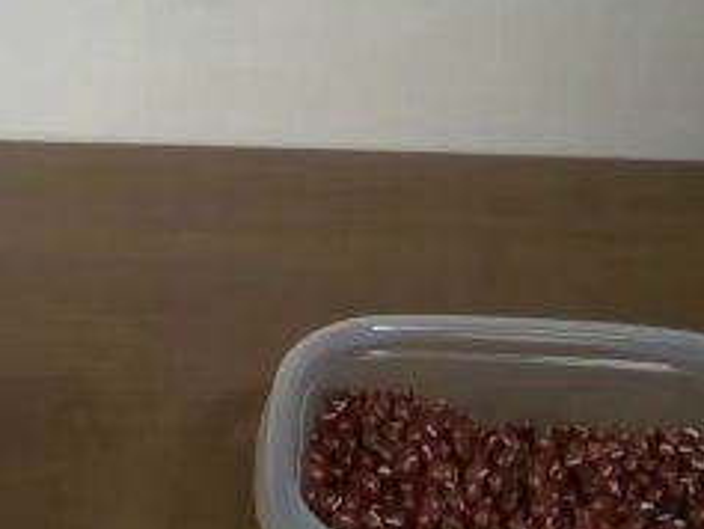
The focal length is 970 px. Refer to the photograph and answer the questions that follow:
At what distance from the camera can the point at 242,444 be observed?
1.230 feet

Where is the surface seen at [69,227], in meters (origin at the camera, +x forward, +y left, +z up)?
(0.522, 0.157, 0.021)

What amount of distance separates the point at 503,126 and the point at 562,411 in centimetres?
33.3

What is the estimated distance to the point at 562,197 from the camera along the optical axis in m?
0.585

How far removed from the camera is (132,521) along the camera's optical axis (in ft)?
1.100

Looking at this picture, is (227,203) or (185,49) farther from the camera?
(185,49)

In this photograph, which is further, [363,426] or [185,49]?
[185,49]

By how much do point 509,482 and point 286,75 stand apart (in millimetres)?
378

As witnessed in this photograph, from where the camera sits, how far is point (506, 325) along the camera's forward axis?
12.75 inches

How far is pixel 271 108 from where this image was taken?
0.620 metres

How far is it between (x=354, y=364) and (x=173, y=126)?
0.353 m

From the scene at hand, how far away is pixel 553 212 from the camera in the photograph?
56.9 cm

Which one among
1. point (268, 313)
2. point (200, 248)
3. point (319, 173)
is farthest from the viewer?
point (319, 173)

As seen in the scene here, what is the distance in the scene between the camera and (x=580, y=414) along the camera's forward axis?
32.8cm

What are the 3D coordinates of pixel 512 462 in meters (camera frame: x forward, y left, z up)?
(0.301, -0.047, -0.060)

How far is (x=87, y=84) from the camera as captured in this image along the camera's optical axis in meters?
0.608

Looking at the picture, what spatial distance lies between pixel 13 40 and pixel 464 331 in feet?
1.328
